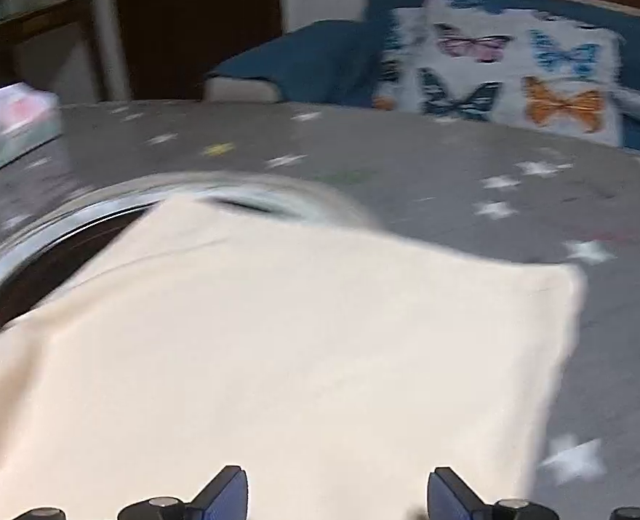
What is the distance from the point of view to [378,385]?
0.742 feet

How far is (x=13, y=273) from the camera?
34.7 cm

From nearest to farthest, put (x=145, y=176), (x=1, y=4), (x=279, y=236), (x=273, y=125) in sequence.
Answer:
(x=279, y=236)
(x=145, y=176)
(x=273, y=125)
(x=1, y=4)

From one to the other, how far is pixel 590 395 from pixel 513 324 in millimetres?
50

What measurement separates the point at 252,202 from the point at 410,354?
19.4 cm

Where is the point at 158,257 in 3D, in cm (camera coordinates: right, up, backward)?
(-10.0, 0.3, -32.9)

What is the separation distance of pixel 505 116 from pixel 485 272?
115.3 centimetres

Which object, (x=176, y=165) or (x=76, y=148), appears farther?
(x=76, y=148)

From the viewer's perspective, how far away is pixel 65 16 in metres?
2.106

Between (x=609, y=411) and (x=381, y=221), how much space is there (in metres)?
0.191

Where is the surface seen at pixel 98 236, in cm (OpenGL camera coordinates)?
(-16.2, 2.2, -37.5)

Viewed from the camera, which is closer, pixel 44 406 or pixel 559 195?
pixel 44 406

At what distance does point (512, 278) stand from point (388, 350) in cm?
8.3

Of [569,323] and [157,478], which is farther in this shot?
[569,323]

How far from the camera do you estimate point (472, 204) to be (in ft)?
1.209

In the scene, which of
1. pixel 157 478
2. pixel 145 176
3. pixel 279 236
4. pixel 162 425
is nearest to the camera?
pixel 157 478

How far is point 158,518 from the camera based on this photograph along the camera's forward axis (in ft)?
0.280

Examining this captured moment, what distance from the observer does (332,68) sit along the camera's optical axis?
4.887 ft

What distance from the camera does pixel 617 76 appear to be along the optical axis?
141.2 cm

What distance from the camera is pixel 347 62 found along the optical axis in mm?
1565

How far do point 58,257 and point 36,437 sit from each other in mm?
175

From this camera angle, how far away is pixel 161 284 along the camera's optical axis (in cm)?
30.6

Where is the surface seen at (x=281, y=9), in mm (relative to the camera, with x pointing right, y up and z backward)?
(-157, 998, -1980)
